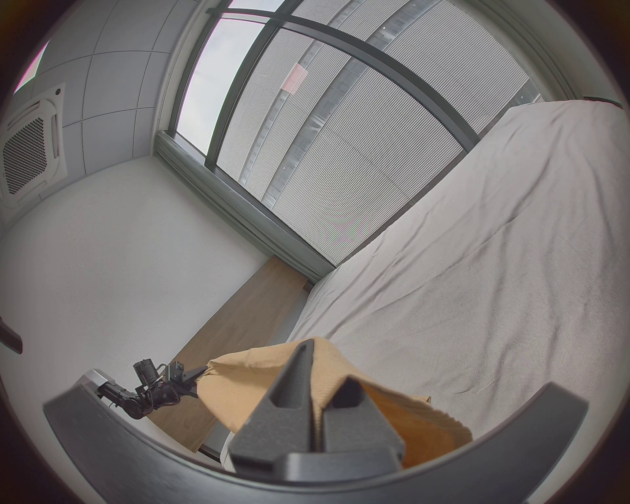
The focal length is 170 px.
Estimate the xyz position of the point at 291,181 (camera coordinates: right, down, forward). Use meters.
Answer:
(-0.185, -0.561, 1.297)

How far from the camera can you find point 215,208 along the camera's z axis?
1.488 meters

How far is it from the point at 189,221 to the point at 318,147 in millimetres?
1255

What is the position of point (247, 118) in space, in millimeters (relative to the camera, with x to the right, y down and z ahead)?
(-553, -1107, 1131)

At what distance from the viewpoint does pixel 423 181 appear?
3.107 feet

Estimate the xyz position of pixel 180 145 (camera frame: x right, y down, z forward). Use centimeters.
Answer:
(-146.4, -116.7, 136.5)

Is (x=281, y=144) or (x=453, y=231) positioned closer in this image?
(x=453, y=231)

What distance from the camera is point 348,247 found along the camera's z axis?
1.384 meters

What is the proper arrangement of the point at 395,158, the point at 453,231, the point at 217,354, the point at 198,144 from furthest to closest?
the point at 198,144
the point at 395,158
the point at 217,354
the point at 453,231

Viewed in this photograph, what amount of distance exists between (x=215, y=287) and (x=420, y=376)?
128.6cm

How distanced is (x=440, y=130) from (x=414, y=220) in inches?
25.46

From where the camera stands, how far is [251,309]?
3.706 ft

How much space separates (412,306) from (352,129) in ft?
3.572

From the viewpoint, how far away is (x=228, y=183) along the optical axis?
1.447 meters

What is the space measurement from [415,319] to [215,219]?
1708mm

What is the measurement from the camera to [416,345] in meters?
0.314

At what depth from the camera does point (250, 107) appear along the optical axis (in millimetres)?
1074

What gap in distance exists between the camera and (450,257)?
0.408 meters

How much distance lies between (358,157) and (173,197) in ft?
5.581

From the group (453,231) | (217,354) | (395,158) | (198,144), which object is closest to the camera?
(453,231)

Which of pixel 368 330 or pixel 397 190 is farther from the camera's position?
pixel 397 190

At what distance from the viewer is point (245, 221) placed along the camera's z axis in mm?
1426

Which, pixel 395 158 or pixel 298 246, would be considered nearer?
pixel 395 158
